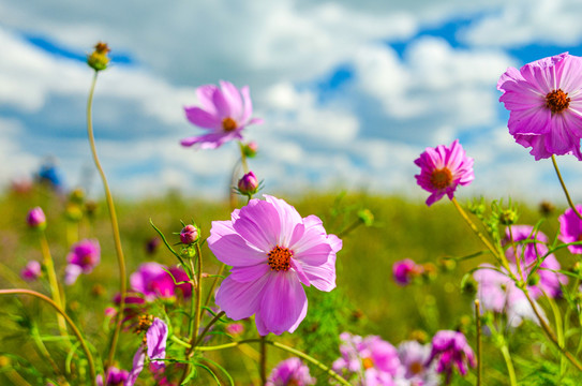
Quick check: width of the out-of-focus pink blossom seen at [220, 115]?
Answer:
~2.5 inches
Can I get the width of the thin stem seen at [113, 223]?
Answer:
~0.1 inches
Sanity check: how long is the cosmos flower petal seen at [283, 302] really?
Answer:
~1.2 inches
